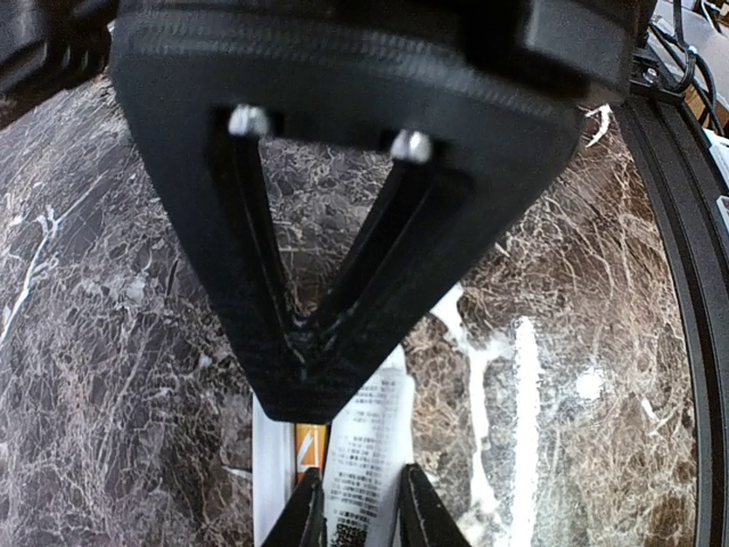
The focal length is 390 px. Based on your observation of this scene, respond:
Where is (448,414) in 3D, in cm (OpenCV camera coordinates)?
(3.2, 4.7, 12.4)

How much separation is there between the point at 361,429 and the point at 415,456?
0.033 metres

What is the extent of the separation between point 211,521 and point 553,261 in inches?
6.49

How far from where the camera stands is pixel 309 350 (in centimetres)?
8.1

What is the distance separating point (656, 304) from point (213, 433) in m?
0.187

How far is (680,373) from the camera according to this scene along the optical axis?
0.391 feet

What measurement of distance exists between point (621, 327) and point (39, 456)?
9.98 inches

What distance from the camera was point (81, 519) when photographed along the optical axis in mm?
107

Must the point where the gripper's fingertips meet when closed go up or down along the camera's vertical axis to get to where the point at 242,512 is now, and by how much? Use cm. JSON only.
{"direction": "down", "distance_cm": 2.6}

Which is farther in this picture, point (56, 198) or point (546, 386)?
point (56, 198)

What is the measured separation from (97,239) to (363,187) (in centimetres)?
14.1

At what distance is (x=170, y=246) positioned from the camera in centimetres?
16.7

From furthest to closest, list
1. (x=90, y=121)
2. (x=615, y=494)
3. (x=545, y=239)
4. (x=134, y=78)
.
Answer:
(x=90, y=121) > (x=545, y=239) > (x=615, y=494) > (x=134, y=78)

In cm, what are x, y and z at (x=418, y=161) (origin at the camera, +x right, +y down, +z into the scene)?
(0.9, -1.6, 5.2)

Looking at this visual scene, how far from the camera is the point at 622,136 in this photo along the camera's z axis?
0.610 ft

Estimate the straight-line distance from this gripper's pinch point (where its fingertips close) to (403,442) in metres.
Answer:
0.015

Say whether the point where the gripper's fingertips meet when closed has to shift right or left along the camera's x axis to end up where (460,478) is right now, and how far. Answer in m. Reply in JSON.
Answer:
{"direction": "right", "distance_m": 0.032}

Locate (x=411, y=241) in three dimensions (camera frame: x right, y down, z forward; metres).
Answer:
(0.009, -0.006, 0.064)

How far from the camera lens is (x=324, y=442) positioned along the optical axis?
10.4 cm

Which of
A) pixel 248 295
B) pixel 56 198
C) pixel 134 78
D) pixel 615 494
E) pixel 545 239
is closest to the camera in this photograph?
pixel 134 78

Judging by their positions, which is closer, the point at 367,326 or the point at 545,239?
the point at 367,326

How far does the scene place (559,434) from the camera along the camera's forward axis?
116 millimetres

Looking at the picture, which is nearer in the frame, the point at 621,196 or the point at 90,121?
the point at 621,196

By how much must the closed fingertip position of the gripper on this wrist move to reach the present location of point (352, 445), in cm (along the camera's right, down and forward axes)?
(-0.3, -0.9, 0.4)

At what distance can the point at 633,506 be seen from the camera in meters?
0.098

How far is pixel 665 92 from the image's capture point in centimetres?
19.8
